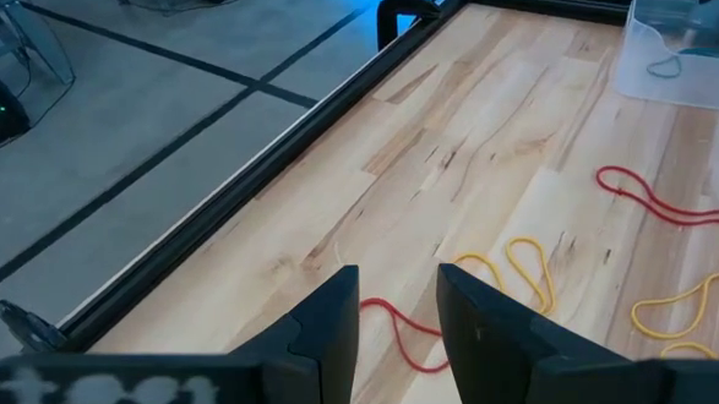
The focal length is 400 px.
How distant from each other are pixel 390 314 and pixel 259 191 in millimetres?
191

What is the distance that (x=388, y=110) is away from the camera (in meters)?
0.476

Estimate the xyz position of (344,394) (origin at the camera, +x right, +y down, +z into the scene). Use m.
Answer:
(-0.003, 0.038, 0.077)

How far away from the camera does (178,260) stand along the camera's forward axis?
1.168 ft

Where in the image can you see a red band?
(399, 332)

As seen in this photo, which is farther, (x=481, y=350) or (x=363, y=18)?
(x=363, y=18)

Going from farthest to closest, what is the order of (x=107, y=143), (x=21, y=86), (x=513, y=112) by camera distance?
1. (x=21, y=86)
2. (x=107, y=143)
3. (x=513, y=112)

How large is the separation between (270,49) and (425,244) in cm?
239.2

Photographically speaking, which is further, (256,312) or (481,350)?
(256,312)

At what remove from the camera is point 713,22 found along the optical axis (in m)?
0.484

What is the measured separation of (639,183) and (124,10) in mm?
3748

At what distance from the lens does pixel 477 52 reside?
545 mm

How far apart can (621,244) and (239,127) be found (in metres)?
1.852

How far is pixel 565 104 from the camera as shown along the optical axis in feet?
1.468

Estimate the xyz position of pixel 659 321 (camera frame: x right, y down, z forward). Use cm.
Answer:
(21.3, 8.5, 27.3)

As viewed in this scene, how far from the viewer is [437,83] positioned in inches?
19.80

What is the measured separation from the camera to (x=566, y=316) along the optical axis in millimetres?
283

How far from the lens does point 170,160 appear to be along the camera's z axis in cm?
182.9
